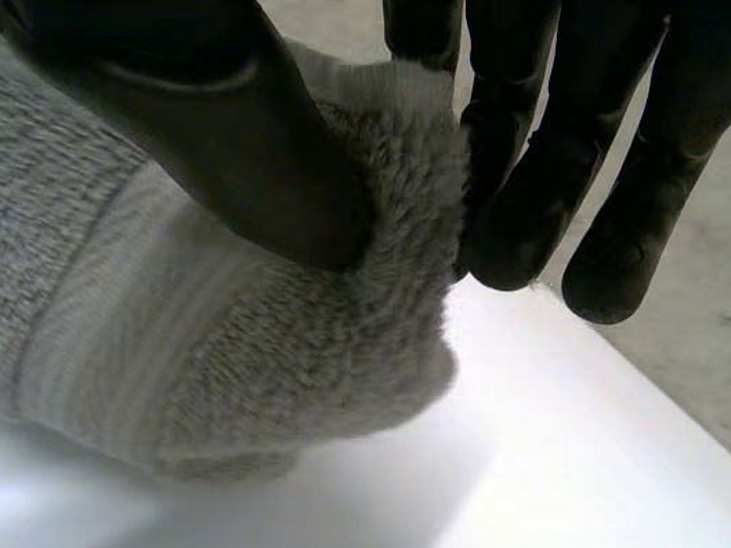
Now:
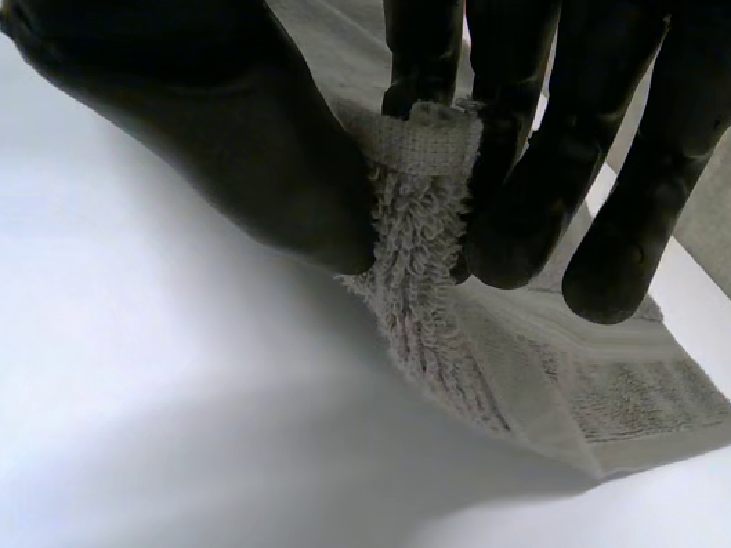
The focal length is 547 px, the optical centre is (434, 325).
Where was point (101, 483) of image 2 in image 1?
out of view
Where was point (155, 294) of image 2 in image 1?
out of view
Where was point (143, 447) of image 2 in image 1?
out of view
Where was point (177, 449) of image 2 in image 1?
out of view
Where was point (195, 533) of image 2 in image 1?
out of view
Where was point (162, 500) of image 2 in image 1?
out of view
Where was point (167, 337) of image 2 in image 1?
out of view
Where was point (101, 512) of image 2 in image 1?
out of view
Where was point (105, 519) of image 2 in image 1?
out of view
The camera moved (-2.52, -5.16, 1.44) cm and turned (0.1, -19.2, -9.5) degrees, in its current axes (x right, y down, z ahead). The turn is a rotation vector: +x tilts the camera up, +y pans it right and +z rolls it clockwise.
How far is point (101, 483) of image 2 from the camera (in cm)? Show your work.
In image 1: out of view, so can't triangulate
Depth by eye ~ 17.8 cm
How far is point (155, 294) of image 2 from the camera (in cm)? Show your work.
In image 1: out of view, so can't triangulate
Depth by eye ~ 23.6 cm
